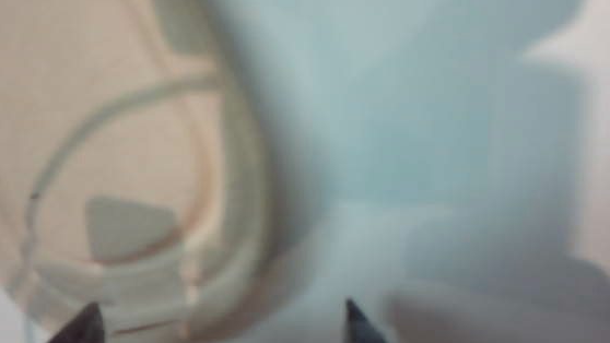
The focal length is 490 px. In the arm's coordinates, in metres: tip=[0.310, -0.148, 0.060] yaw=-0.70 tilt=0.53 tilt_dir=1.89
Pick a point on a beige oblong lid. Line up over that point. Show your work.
Beige oblong lid: at (89, 141)
Where the gripper would land: (291, 248)
Offset right in the picture ≈ -0.063 m
Offset up in the picture ≈ 0.019 m
Picture right, in the arm's axes = (cos(yaw), sin(yaw)) = (cos(-0.70), sin(-0.70)) = (0.765, -0.644)
Picture up, in the arm's axes = (-sin(yaw), cos(yaw)) = (0.644, 0.765)
Move = offset right · picture right + offset up · picture up = -0.063 · (0.765, -0.644) + 0.019 · (0.644, 0.765) = (-0.036, 0.055) m
New position = tip + move = (0.310, -0.148) + (-0.036, 0.055) = (0.274, -0.093) m
Distance to move = √((-0.036)² + 0.055²) = 0.066 m
Already lined up (within 0.02 m)? 0.066 ≥ 0.02, so no
